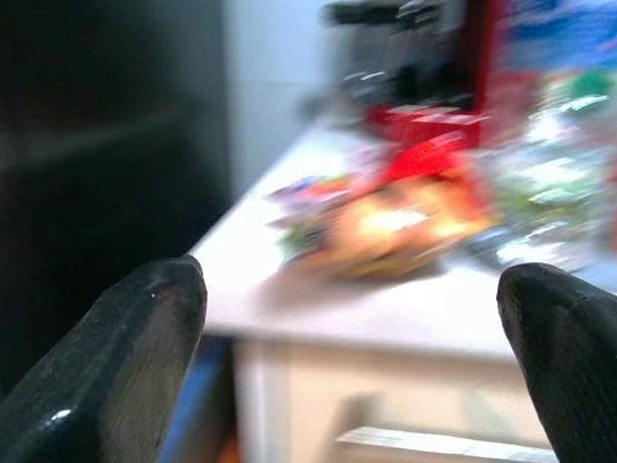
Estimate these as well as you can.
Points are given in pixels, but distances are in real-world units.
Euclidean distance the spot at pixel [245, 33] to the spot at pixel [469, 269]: 71.7 cm.
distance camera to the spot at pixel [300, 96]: 86.1 cm.
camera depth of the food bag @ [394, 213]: 26.3 cm.
